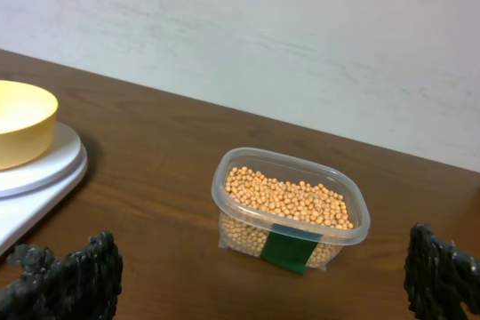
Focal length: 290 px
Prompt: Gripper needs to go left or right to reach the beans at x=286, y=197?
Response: Right

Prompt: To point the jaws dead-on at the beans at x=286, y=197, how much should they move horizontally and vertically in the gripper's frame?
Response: Right: 3.0 centimetres, then down: 9.6 centimetres

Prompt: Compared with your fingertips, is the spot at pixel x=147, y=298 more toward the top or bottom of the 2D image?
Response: Bottom

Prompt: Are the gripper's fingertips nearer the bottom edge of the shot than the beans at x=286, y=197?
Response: Yes

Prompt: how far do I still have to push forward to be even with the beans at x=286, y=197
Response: 19.3 centimetres

